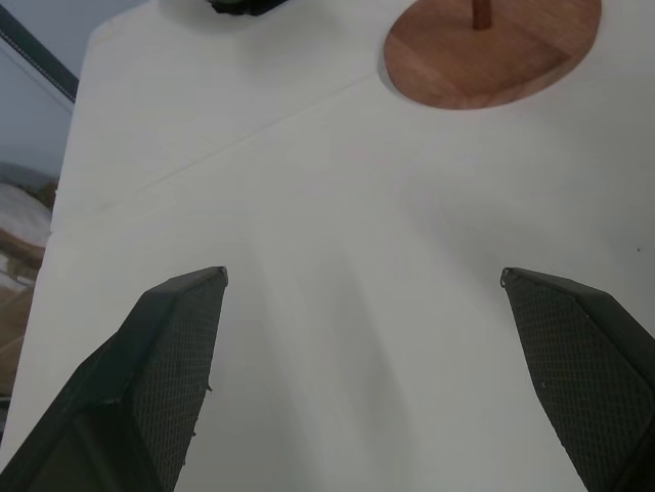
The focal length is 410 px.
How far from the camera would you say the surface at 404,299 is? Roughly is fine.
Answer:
Roughly 8 in
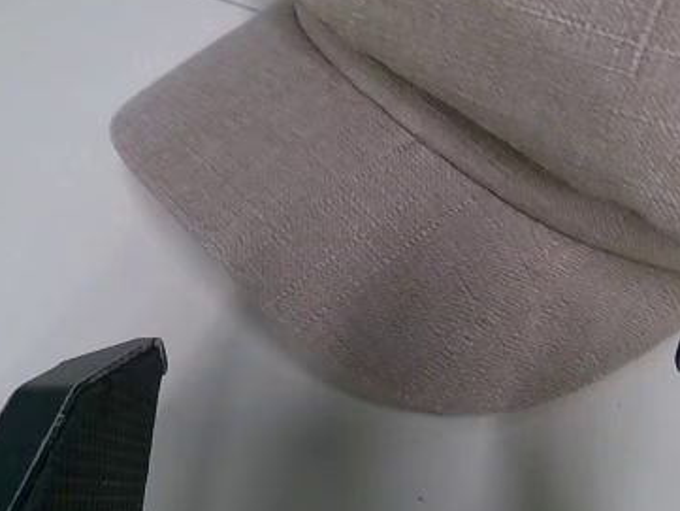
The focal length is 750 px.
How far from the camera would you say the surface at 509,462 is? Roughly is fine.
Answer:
Roughly 6 in
